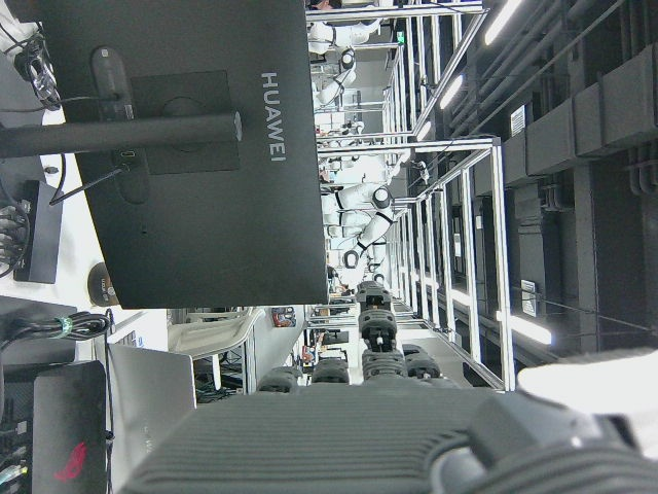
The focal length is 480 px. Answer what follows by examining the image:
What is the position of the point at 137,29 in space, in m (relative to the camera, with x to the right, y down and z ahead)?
(-0.231, -0.264, 0.568)

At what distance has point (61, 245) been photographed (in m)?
0.731

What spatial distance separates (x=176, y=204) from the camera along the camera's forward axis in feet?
2.162

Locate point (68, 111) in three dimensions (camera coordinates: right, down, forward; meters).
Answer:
(-0.339, -0.180, 0.615)

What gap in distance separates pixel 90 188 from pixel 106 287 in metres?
0.228

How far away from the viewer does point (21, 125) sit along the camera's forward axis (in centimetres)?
63.1

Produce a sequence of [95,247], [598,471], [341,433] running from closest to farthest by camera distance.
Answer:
[598,471] → [341,433] → [95,247]

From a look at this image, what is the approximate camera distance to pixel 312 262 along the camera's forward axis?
0.679m

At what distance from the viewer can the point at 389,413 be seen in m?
0.095

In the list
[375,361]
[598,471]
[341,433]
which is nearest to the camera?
[598,471]

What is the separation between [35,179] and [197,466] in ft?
2.369

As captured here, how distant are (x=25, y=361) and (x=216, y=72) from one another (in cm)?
45.0

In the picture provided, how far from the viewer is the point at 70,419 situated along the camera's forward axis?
25.57 inches

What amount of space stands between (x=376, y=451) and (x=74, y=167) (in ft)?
2.760

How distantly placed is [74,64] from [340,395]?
63.4 centimetres

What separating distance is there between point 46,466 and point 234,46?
0.577 metres

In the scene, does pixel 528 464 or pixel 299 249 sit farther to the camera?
pixel 299 249

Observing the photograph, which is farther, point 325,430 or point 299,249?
point 299,249

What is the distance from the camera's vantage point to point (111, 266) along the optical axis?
2.325 feet

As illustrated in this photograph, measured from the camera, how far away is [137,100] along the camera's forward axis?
0.601 m

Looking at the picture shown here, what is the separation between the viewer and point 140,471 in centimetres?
8.1

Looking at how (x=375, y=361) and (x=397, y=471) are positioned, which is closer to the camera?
(x=397, y=471)

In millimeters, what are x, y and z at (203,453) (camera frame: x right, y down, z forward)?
(-23, 37, 86)
